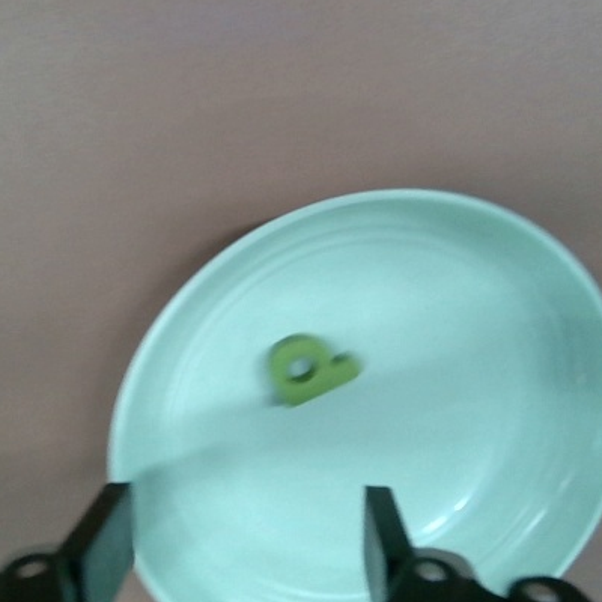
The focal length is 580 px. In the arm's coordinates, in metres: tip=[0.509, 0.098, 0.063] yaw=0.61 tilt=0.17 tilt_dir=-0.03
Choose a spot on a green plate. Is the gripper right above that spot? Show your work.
Green plate: pixel (485, 405)
Where the gripper would land: (237, 421)
Gap right in the image ≈ 0.102 m
Gap up in the image ≈ -0.001 m
Image right, in the arm's axes = (cos(yaw), sin(yaw)) = (cos(0.61), sin(0.61)) = (0.820, 0.573)
Image up, in the arm's axes = (-sin(yaw), cos(yaw)) = (-0.573, 0.820)
Move = gap right * image right + gap up * image up = 0.102 * (0.820, 0.573) + (-0.001) * (-0.573, 0.820) = (0.084, 0.058) m
Goal = tip + move = (0.509, 0.098) + (0.084, 0.058) = (0.593, 0.156) m
Distance to move = sqrt(0.084^2 + 0.058^2) = 0.102 m
Lined up (within 0.02 m)? 0.102 >= 0.02, so no
